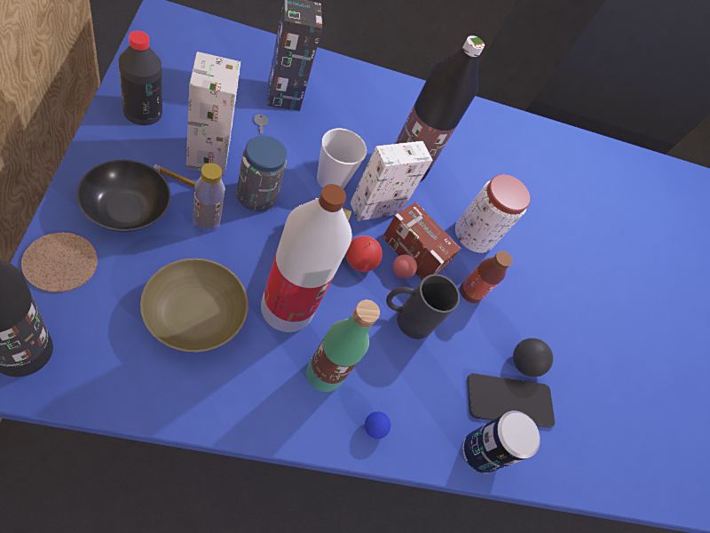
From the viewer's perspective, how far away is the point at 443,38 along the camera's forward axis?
2.518m

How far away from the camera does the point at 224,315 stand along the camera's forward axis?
2.878 ft

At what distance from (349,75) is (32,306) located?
0.832 metres

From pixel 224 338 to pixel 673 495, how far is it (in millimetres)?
790

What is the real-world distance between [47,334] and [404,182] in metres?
0.599

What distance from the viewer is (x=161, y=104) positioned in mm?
1013

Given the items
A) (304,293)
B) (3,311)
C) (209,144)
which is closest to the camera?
(3,311)

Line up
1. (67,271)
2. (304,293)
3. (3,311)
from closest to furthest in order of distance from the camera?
1. (3,311)
2. (304,293)
3. (67,271)

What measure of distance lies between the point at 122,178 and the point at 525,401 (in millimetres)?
772

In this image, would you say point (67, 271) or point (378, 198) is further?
point (378, 198)

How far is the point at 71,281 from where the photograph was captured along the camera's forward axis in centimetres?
83.8

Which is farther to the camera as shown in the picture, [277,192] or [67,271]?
[277,192]

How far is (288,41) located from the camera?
3.278ft

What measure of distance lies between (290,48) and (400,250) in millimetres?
416

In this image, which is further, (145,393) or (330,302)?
(330,302)

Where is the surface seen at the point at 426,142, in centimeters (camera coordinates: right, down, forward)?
(13.1, -22.8, 103.3)

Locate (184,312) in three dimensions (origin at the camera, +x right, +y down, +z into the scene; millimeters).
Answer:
(-263, 70, 863)

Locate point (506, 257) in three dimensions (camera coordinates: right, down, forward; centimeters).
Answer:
(25.4, -1.6, 94.1)

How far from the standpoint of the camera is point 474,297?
3.315 feet

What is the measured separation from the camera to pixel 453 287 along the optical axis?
2.963 feet

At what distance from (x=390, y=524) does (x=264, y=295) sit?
2.808 feet

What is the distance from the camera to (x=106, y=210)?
0.911 m

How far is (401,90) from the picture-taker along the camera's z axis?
1268 mm
